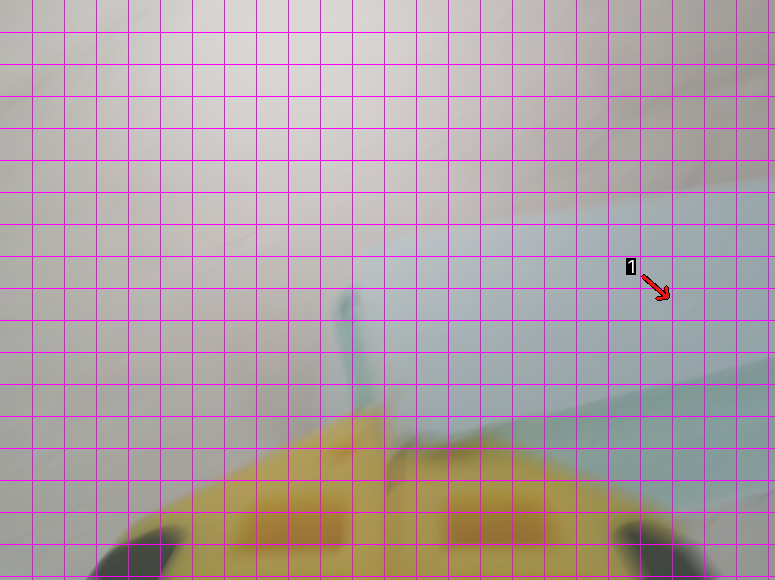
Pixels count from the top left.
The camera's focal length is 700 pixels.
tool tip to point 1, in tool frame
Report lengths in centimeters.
right: 3.8 cm / up: 1.6 cm / forward: 1.2 cm
